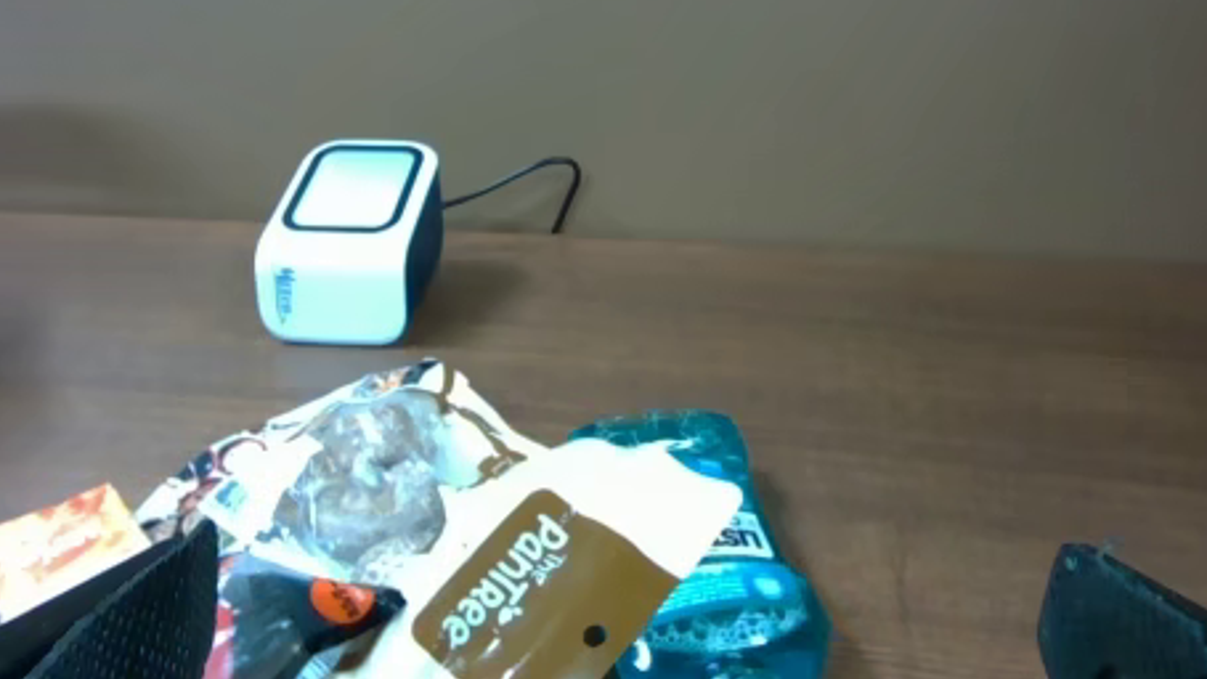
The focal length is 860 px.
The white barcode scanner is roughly 10.5 cm across.
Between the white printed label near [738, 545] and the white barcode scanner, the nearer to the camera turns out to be the white printed label.
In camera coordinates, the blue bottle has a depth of 27.0 cm.
